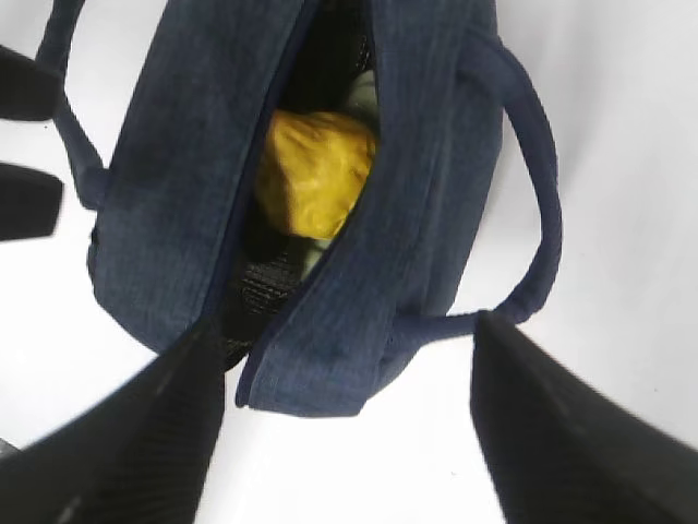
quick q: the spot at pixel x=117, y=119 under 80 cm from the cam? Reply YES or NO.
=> YES
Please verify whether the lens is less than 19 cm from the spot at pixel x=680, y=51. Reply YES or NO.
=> NO
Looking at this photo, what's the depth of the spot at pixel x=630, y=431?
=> Depth: 7.5 cm.
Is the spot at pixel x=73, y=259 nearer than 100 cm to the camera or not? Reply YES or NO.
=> YES
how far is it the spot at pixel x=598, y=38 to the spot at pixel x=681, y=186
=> My estimate is 10.7 cm.
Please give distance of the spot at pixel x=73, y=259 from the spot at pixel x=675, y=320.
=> Just about 42.5 cm.
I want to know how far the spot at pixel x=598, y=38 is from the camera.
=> I'd say 34.7 cm.
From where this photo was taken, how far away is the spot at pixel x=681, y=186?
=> Estimated at 33.5 cm.
